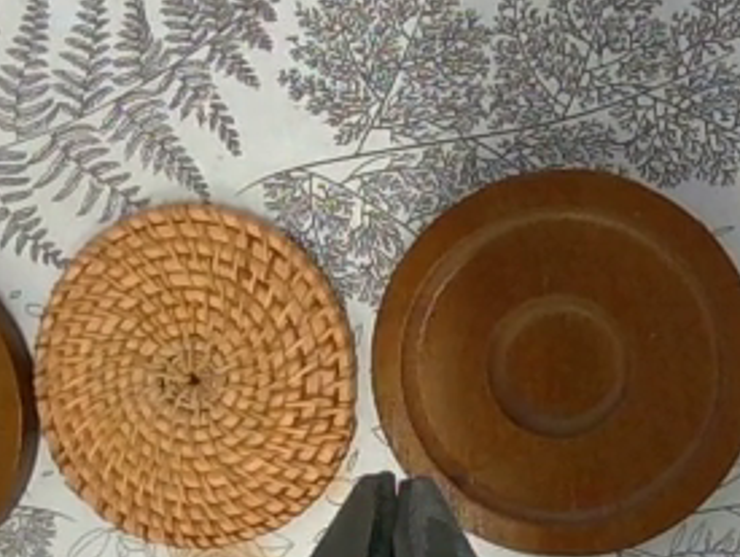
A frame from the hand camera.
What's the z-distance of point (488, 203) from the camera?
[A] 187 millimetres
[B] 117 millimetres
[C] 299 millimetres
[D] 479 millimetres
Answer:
C
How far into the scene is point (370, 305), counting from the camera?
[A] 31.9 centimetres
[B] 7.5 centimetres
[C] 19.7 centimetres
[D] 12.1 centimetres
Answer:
A
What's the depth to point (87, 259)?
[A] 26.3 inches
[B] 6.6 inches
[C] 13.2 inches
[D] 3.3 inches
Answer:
C
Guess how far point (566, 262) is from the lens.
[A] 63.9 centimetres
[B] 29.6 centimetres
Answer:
B
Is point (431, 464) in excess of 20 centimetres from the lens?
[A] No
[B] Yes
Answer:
B
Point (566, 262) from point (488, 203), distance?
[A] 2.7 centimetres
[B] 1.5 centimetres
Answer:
A
